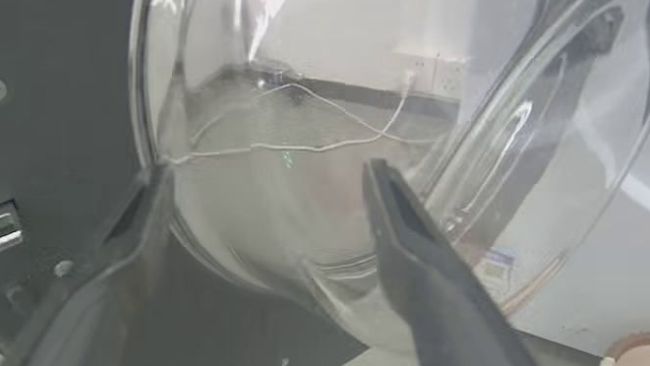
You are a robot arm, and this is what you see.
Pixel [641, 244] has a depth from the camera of 53.2 cm.
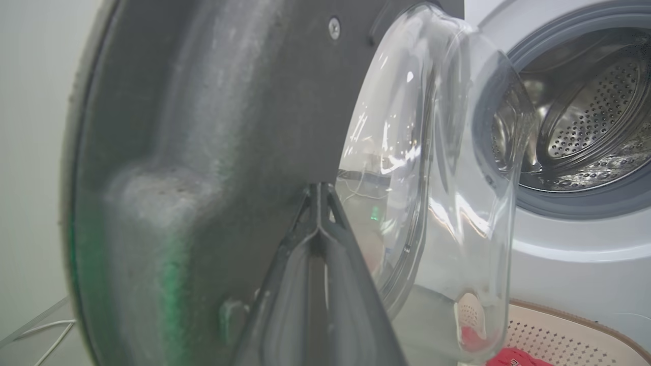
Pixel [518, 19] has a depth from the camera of 35.8 cm.
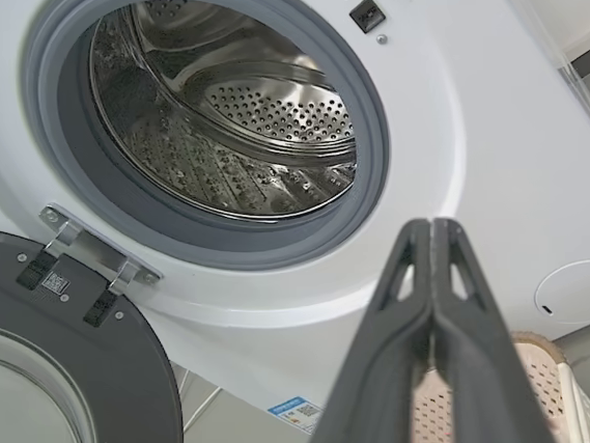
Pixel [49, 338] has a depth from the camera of 59.2 cm.
